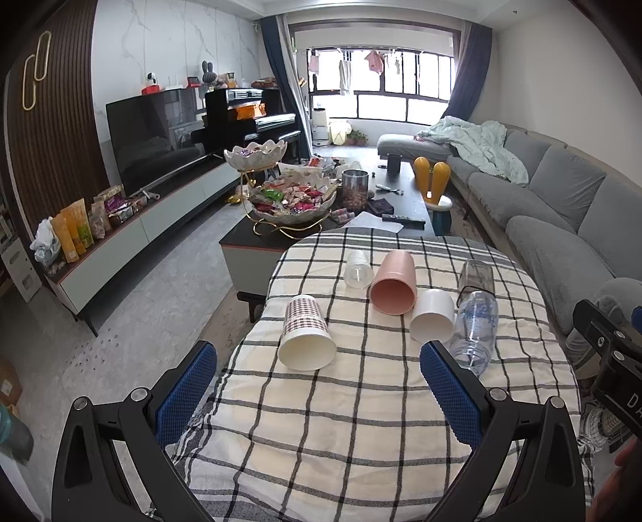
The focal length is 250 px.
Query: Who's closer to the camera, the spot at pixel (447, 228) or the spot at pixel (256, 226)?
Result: The spot at pixel (256, 226)
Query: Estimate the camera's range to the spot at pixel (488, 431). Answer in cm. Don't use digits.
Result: Five centimetres
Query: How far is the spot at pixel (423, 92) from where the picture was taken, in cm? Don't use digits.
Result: Three hundred twenty-nine centimetres
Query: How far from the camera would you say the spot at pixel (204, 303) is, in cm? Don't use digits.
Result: One hundred eleven centimetres
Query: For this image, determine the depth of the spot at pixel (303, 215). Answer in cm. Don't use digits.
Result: Sixty-eight centimetres
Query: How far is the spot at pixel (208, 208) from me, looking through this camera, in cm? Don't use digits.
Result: Two hundred two centimetres
